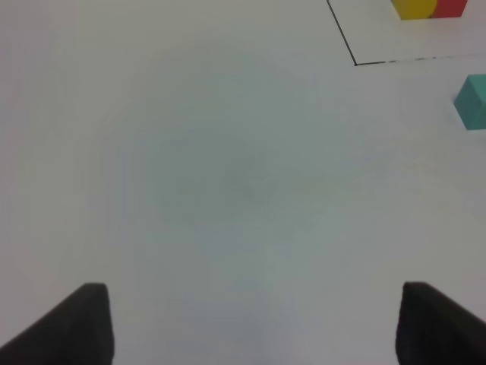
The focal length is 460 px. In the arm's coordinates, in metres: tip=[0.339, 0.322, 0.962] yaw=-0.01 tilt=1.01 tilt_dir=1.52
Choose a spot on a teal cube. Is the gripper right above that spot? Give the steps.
Teal cube: pixel (469, 103)
Going straight down, the gripper lands: below the image
Error right in the image ≈ 0.234 m
Error up in the image ≈ 0.286 m
Image right, in the arm's axes = (cos(yaw), sin(yaw)) = (cos(-0.01), sin(-0.01)) = (1.000, -0.010)
Image up, in the arm's axes = (-sin(yaw), cos(yaw)) = (0.010, 1.000)
Move = error right · image right + error up · image up = 0.234 · (1.000, -0.010) + 0.286 · (0.010, 1.000) = (0.237, 0.284) m
Goal = tip + move = (0.339, 0.322) + (0.237, 0.284) = (0.576, 0.606) m
Distance to move = √(0.237² + 0.284²) = 0.370 m
Lined up (within 0.02 m)? 0.370 ≥ 0.02, so no
